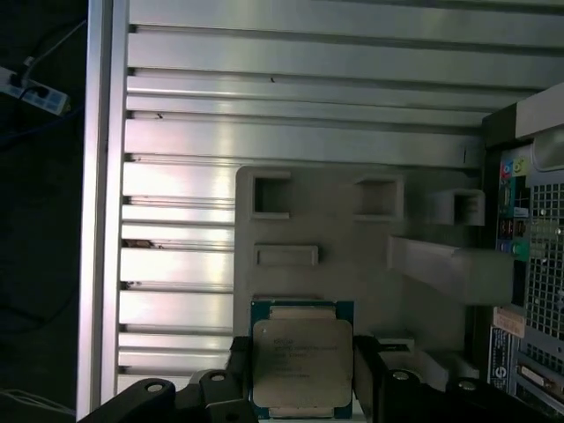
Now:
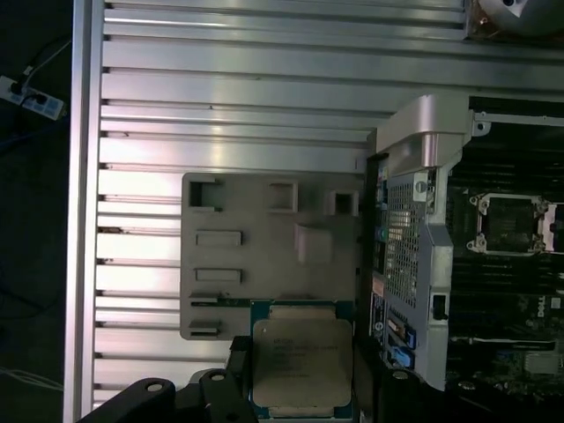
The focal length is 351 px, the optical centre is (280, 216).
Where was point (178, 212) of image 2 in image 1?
[231, 220]
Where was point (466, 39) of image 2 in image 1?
out of view
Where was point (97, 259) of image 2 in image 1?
[120, 282]
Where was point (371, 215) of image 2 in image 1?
[491, 223]
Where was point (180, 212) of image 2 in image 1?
[233, 220]
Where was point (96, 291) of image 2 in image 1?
[119, 324]
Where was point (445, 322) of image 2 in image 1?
out of view
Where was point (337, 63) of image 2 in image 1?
[440, 21]
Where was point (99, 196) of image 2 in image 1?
[123, 197]
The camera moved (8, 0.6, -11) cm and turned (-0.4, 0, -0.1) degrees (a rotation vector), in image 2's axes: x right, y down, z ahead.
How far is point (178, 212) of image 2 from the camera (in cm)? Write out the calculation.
In image 1: (231, 220)
Lens distortion: small
With the camera's turn undone = (231, 220) rotated by (0.4, 0, 0.1) degrees = (231, 217)
Disparity in x = 231 - 178 = 53 px
Pixels from centre = 231 - 280 = -49 px
Depth = (focal length · move right - pixels from centre · move ahead) / disparity = (351 · 8 - (-49) · (-11)) / 53 = (2808 - 539) / 53 = 2269 / 53 = 42.8 cm
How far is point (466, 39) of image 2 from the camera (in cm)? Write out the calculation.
In image 1: out of view, so can't triangulate
Depth ≈ 44.0 cm
